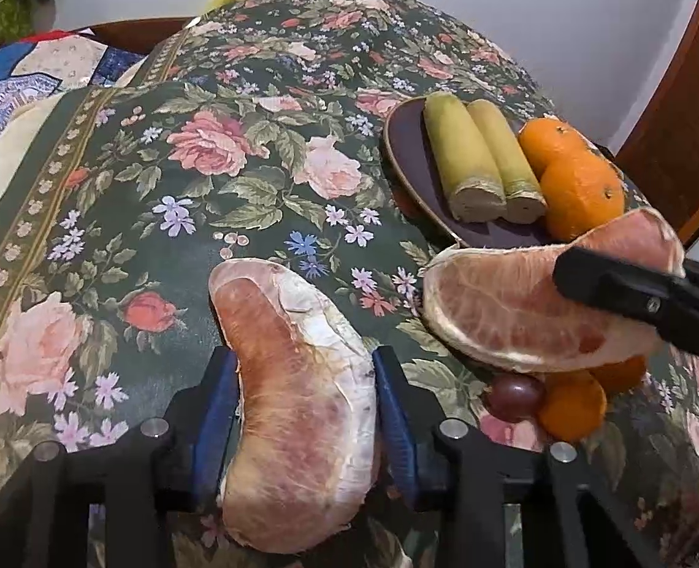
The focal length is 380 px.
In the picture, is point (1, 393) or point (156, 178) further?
point (156, 178)

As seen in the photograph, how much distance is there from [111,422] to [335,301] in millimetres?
98

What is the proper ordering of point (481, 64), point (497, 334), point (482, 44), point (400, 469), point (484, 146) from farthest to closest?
point (482, 44)
point (481, 64)
point (484, 146)
point (497, 334)
point (400, 469)

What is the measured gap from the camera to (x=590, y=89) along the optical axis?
1561 millimetres

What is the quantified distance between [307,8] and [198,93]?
0.379 m

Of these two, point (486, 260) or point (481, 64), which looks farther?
point (481, 64)

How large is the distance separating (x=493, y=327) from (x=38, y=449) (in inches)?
6.11

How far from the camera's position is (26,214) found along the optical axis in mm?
163

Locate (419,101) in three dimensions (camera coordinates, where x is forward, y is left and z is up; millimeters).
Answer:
(271, -58, 143)

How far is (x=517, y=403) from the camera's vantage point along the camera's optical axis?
0.143 m

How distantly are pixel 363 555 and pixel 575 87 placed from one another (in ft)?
7.234

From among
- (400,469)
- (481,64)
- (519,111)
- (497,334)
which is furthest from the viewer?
(481,64)

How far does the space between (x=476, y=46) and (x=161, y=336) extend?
26.28 inches

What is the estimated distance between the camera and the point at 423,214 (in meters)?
0.214

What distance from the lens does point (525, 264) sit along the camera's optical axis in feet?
0.444

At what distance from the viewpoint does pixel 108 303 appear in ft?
0.414

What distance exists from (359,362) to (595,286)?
0.081 meters

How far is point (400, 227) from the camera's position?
0.200 metres

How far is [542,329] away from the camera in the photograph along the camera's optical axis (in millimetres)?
130

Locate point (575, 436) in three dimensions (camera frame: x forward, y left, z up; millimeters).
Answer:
(139, -104, -70)

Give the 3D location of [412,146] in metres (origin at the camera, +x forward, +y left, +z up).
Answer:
(0.242, -0.045, 0.092)

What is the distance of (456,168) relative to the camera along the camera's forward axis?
0.207 metres
